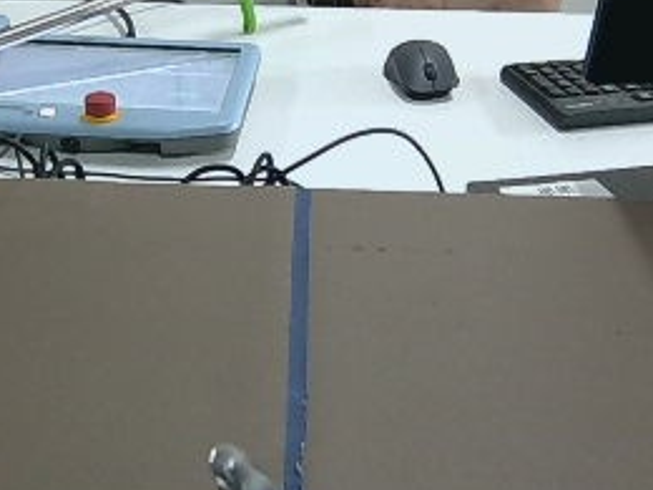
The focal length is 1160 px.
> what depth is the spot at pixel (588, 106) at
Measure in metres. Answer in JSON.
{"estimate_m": 1.138}
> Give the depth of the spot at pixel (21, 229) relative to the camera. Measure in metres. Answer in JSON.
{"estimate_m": 0.714}
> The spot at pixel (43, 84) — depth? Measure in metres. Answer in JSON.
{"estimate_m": 1.105}
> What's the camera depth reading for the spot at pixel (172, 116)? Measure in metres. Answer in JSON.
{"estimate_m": 1.048}
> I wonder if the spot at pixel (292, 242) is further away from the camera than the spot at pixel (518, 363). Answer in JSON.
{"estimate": true}
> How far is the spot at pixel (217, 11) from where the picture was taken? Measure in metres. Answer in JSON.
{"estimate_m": 1.366}
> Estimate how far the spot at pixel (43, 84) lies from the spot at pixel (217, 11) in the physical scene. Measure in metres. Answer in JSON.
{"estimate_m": 0.323}
